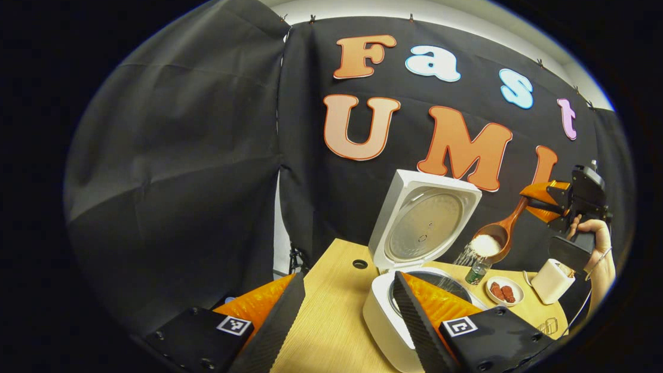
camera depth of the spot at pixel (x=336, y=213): 891 mm.
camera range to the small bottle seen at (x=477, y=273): 408 mm.
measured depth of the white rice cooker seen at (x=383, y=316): 269 mm.
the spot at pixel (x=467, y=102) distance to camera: 528 mm.
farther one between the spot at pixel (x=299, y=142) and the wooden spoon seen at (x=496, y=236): The spot at pixel (x=299, y=142).
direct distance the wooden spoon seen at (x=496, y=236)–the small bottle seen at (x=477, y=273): 314 mm.
